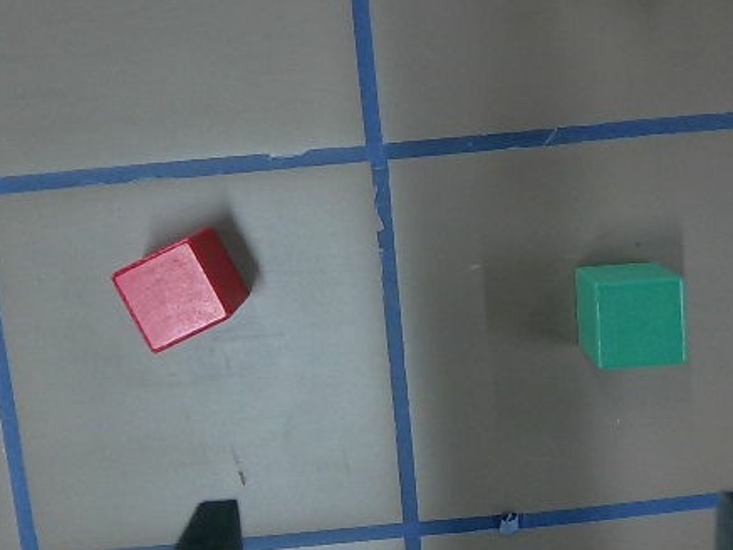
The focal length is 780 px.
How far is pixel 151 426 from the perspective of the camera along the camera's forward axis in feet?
1.638

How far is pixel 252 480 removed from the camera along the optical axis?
19.80 inches

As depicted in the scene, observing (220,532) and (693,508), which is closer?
(220,532)

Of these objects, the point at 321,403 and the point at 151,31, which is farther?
the point at 321,403

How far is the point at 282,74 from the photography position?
452mm

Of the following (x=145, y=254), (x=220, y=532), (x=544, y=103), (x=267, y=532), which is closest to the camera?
(x=220, y=532)

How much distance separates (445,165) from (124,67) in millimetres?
195

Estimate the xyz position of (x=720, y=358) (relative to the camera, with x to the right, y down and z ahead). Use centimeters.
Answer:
(21.9, 5.2, 47.2)

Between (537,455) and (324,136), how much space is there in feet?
0.782

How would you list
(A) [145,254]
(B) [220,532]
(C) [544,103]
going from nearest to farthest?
(B) [220,532] < (C) [544,103] < (A) [145,254]

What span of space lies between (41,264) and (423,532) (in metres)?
0.290

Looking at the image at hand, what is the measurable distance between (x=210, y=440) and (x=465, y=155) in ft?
0.780

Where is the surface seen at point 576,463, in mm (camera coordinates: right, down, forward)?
(132, 119, 490)

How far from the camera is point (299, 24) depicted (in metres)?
0.445

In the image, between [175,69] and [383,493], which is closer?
[175,69]

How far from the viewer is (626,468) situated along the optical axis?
1.605 feet

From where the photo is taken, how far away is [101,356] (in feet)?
1.613

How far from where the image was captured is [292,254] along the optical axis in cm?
47.4

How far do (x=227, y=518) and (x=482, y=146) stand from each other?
347mm

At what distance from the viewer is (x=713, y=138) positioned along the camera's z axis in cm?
44.6

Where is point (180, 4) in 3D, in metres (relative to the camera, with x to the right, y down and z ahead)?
(-0.107, -0.156, 0.446)

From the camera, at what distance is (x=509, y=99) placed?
44.8cm

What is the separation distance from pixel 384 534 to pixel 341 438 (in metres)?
0.070
